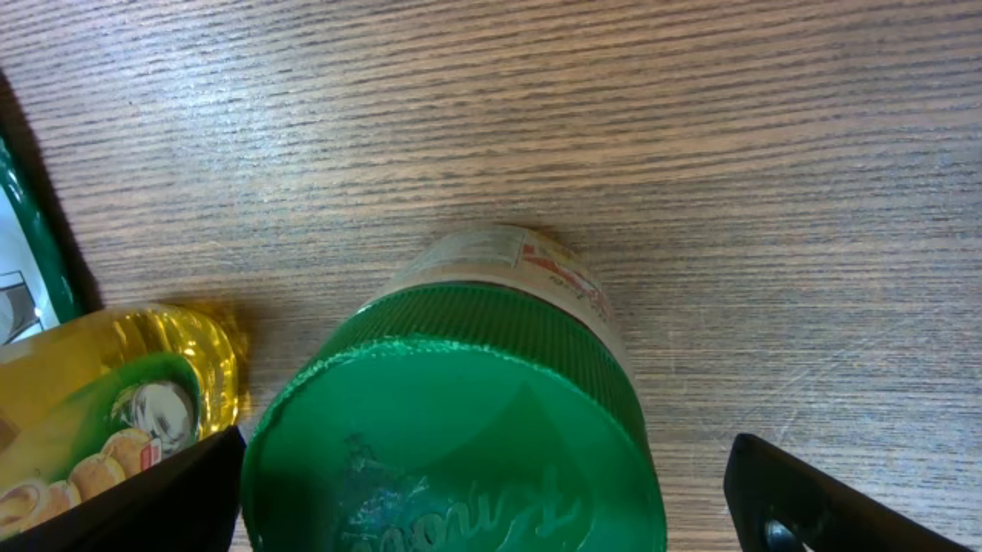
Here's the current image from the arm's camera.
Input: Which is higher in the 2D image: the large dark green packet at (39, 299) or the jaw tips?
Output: The large dark green packet at (39, 299).
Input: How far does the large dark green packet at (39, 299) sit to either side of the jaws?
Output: Left 14.8 cm.
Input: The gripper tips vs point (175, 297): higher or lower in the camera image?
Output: Lower.
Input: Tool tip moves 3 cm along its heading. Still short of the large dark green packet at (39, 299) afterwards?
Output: Yes.
